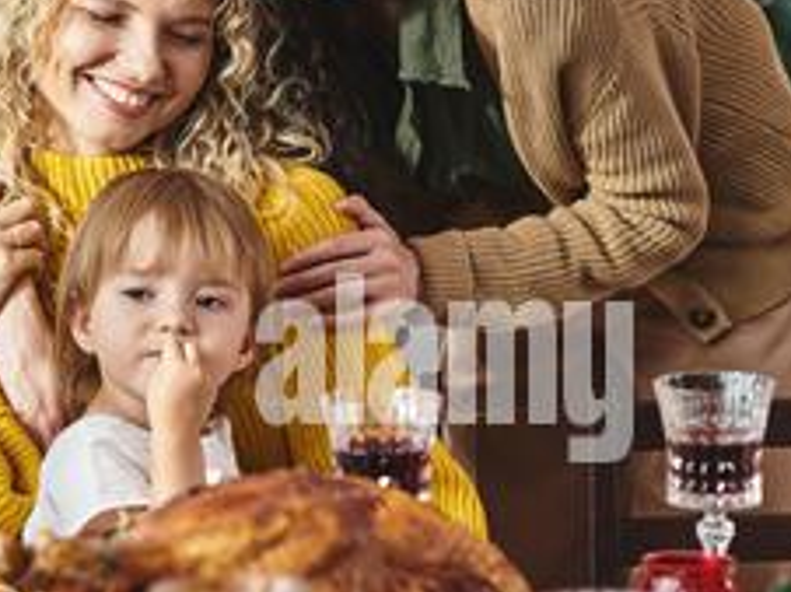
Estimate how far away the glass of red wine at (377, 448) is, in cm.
217.8
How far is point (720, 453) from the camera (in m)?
2.233
